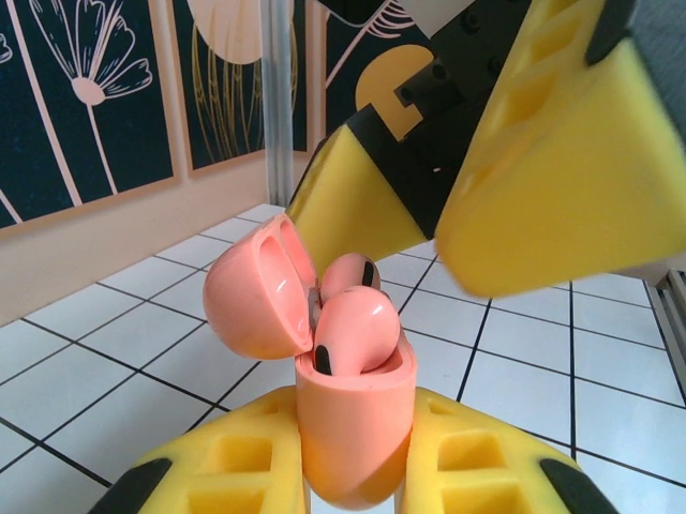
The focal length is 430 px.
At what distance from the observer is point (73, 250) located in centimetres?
54.8

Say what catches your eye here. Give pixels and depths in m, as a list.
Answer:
- open charging case (354, 429): 0.066 m

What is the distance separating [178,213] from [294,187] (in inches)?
11.71

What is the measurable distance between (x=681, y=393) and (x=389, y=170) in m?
0.442

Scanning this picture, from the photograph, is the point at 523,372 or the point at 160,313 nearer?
the point at 523,372

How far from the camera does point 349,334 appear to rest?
0.229ft

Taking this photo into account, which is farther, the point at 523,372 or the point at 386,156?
the point at 523,372

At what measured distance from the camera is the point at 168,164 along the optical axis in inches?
26.03

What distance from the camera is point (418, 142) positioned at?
17.4 centimetres

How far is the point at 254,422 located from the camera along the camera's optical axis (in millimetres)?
73

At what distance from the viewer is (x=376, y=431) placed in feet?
0.218

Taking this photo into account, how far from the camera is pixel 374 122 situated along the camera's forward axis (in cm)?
16.5

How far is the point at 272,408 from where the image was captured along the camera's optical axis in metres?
0.079

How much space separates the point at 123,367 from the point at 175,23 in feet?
1.623

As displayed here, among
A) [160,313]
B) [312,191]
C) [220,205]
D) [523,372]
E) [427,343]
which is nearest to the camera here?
[312,191]

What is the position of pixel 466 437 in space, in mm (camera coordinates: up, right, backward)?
(-30, 21, -70)

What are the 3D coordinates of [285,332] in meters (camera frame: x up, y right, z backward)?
(-0.011, -0.009, -0.066)

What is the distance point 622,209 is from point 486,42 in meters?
0.085
